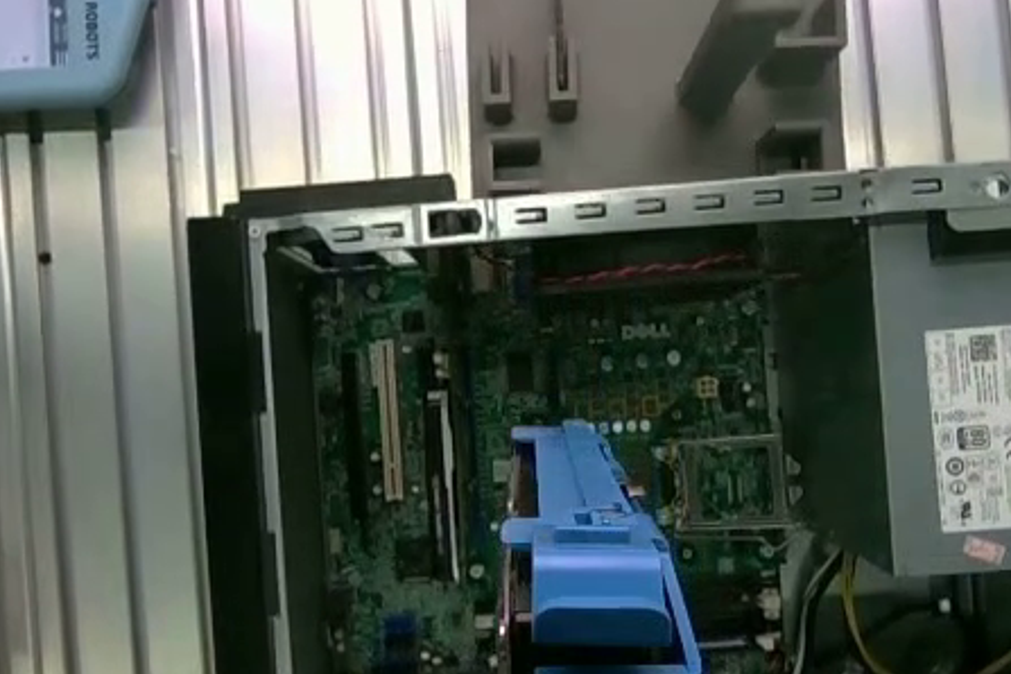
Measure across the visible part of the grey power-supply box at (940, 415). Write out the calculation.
True size ≈ 13.2 cm
Endpoints: (933, 226), (946, 572)
Size in the image = √((946 − 933)² + (572 − 226)²) = 346 px
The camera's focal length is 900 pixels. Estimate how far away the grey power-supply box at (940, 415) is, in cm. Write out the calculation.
Depth = focal length × true size / size in the image = 900 × 13.2 / 346 = 34.3 cm
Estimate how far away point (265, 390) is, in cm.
33.8
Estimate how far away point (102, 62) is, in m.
0.478
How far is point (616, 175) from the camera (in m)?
0.502
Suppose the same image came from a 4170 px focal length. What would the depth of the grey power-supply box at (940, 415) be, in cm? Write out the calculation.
Depth = focal length × true size / size in the image = 4170 × 13.2 / 346 = 159.1 cm
